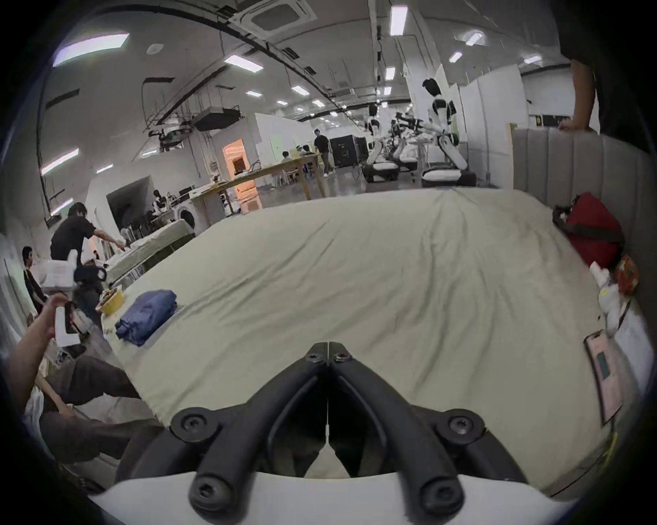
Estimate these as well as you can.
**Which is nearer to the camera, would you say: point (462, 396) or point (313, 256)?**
point (462, 396)

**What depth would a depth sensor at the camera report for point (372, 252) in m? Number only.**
0.456

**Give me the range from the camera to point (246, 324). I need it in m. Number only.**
0.328

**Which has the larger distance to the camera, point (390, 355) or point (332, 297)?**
point (332, 297)

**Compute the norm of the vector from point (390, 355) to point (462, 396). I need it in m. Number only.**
0.108

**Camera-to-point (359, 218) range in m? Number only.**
0.678

